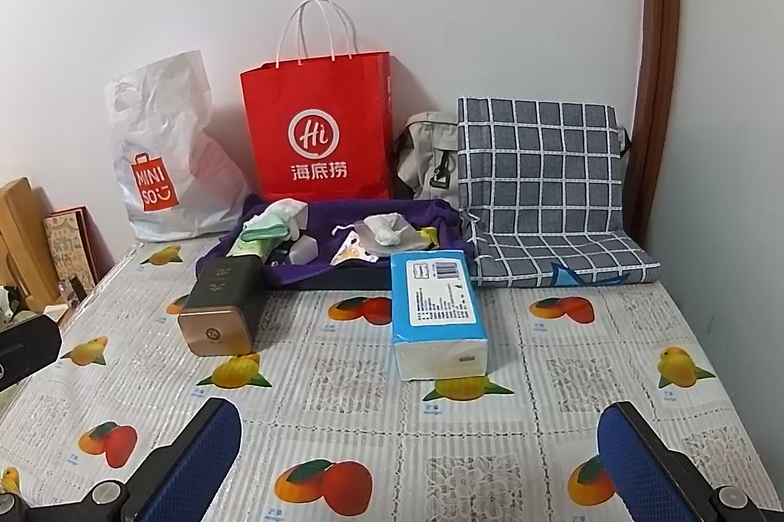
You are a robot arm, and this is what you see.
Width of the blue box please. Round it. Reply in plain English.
Around 9 centimetres, I'd say.
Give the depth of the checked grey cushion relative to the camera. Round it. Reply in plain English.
About 63 centimetres from the camera.
